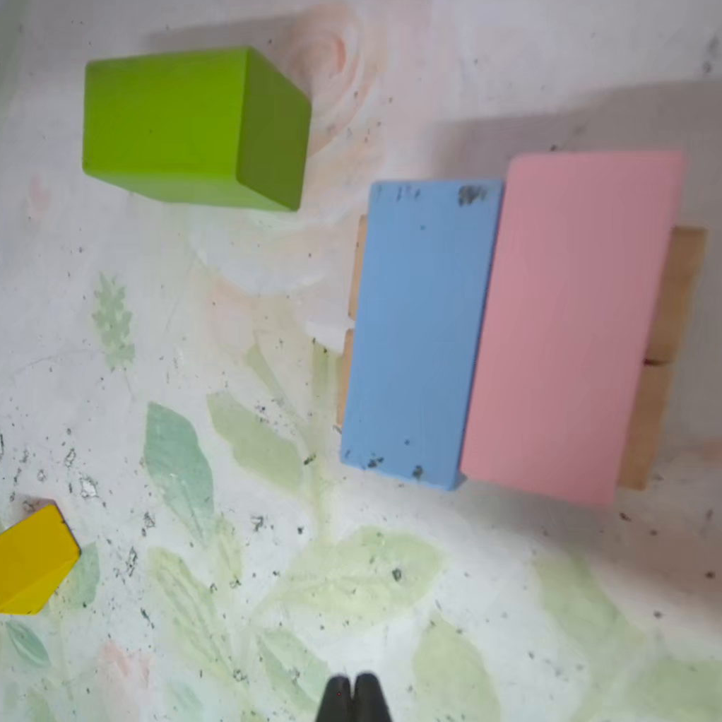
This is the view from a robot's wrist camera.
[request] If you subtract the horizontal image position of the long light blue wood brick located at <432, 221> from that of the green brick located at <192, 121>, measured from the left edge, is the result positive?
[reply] no
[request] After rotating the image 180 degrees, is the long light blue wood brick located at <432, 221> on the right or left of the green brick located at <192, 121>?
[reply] left
